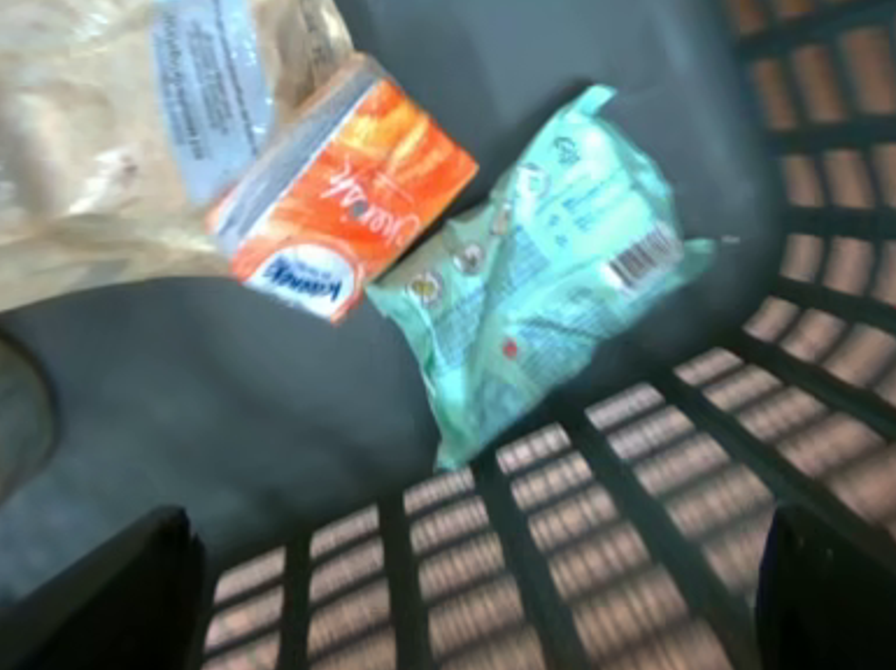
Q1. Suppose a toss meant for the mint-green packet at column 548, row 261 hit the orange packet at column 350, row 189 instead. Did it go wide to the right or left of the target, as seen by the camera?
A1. left

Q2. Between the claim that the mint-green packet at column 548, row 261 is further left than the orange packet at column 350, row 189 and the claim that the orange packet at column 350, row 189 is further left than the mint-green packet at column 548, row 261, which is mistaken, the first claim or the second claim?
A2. the first claim

